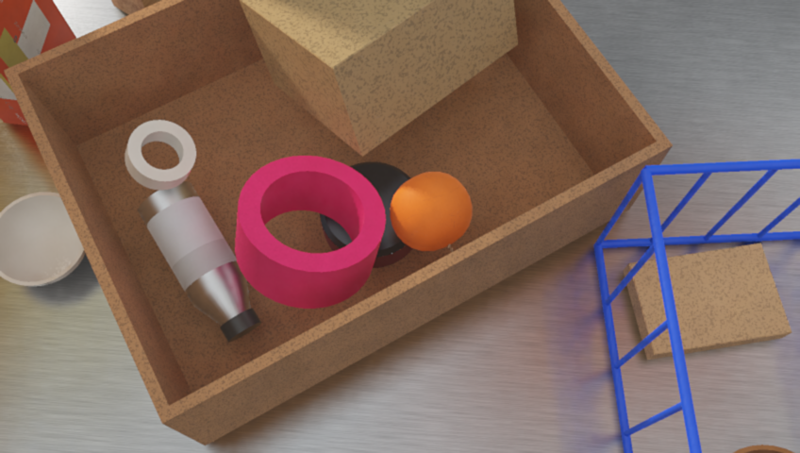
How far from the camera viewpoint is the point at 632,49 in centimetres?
75.3

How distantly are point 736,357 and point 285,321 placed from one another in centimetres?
36.4

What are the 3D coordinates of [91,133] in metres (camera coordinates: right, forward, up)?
(-0.272, 0.709, 0.082)

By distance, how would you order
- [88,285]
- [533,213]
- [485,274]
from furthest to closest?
1. [88,285]
2. [485,274]
3. [533,213]

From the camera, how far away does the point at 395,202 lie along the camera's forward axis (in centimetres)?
60.5

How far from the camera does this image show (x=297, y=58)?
23.39 inches

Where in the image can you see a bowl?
(38,241)

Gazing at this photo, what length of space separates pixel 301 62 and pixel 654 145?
265 millimetres

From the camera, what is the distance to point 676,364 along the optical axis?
1.618ft

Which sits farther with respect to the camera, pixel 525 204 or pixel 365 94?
pixel 525 204

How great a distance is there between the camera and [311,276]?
55.5 centimetres

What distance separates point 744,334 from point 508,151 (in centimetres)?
24.5

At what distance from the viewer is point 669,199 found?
69.7 cm

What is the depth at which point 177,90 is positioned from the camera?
0.720 meters

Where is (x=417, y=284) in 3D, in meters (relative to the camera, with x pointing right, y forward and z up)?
(0.012, 0.543, -0.039)

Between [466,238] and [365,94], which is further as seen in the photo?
[466,238]

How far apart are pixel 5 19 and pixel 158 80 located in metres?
0.125

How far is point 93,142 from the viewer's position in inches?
28.13
